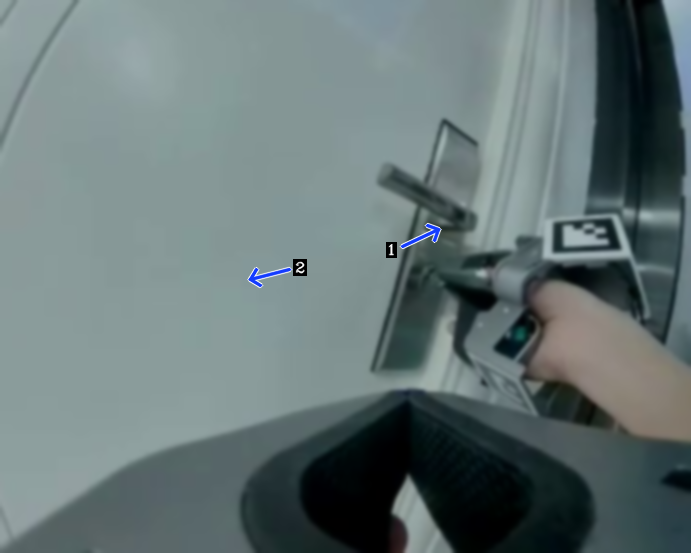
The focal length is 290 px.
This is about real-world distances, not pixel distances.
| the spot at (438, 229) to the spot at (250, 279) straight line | 222 mm |
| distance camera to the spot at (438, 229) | 339 mm |
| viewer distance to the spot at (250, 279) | 277 mm |
